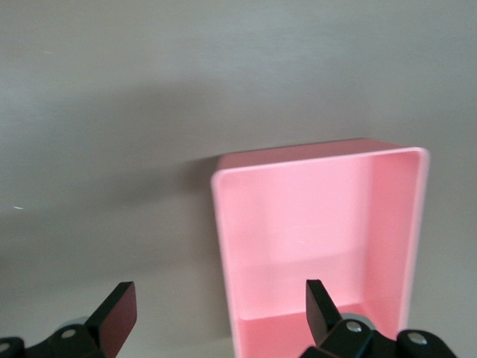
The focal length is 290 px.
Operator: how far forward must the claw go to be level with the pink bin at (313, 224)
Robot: About 0.285 m
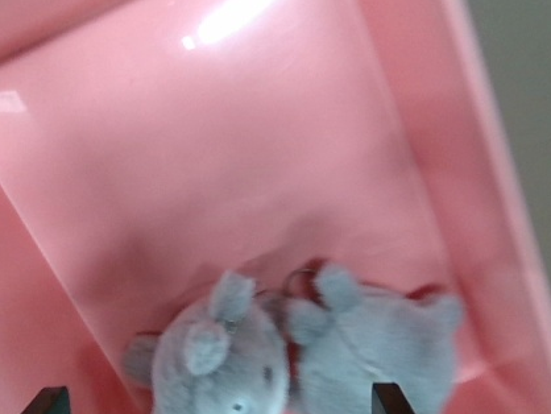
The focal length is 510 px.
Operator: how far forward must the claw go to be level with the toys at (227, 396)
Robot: About 0.072 m
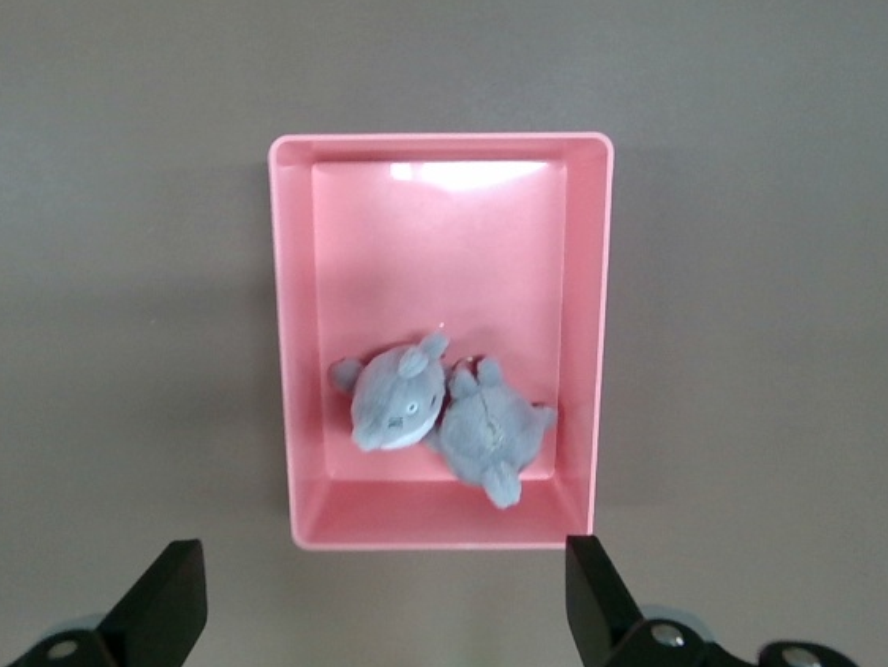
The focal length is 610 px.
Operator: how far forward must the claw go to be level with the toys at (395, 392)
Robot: About 0.317 m
